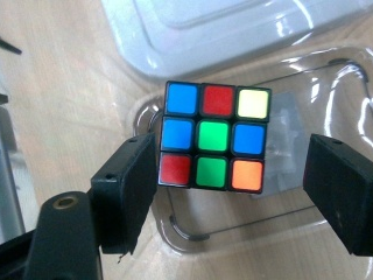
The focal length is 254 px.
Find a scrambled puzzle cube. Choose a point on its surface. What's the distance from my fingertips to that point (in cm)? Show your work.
Where the fingertips would meet: at (225, 154), depth: about 11.2 cm
Scrambled puzzle cube: at (214, 137), depth: about 13.3 cm
Forward = object depth - fingertip depth = 13.3 - 11.2 = 2.1 cm
Right of the fingertips: about -0.5 cm
Down from the fingertips: about -0.8 cm
Straight-line distance = sqrt(forward^2 + right^2 + down^2) = sqrt(2.1^2 + (-0.5)^2 + (-0.8)^2) = 2.3 cm
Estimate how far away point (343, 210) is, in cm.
8.2
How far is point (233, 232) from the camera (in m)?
0.191
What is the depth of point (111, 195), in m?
0.070
